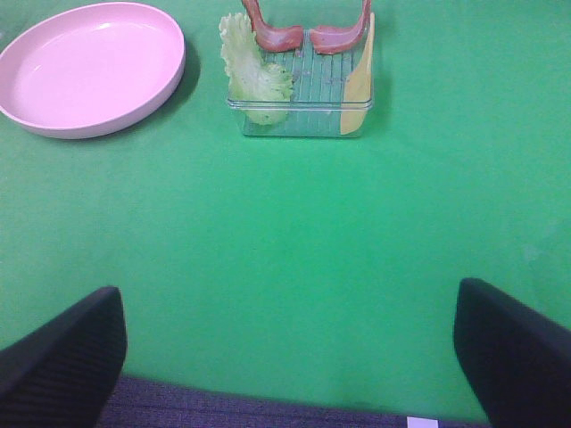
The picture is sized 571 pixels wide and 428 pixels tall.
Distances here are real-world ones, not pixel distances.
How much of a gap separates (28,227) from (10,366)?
1.192 feet

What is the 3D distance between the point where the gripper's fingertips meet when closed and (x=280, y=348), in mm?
213

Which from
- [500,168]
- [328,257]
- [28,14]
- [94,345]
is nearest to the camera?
[94,345]

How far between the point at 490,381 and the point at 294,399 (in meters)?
0.220

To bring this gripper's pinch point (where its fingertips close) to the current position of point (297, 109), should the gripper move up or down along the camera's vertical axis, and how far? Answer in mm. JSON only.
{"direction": "up", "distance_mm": 109}

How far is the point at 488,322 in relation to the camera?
104 mm

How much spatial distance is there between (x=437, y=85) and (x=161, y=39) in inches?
12.20

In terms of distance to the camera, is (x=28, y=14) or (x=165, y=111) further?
(x=28, y=14)

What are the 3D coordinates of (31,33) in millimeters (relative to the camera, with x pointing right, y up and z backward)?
(-290, 189, -516)

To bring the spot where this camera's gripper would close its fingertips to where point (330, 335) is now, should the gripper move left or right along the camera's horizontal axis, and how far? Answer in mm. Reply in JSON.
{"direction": "right", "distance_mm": 32}

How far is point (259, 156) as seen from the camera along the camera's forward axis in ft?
1.371

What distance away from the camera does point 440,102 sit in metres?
0.434

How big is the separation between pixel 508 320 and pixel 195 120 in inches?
15.54

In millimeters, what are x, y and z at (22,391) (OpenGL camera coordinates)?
(-44, -32, -75)

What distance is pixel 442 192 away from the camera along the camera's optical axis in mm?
378

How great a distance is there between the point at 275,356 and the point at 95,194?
0.223m

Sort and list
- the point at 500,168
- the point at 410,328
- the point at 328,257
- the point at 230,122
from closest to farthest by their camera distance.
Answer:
the point at 410,328 < the point at 328,257 < the point at 500,168 < the point at 230,122

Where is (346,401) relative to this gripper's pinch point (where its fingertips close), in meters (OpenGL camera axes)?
(0.040, -0.103, -0.176)

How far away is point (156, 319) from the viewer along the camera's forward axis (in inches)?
13.37

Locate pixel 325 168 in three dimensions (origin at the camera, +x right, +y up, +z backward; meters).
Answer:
(0.036, 0.027, -0.403)

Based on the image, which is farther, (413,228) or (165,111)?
(165,111)

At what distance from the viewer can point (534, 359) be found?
0.288 feet

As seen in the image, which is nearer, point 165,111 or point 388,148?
point 388,148

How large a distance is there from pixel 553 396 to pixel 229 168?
1.155 ft

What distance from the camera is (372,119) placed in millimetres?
431

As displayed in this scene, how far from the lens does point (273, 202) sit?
1.273 ft

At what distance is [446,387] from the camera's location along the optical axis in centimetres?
29.5
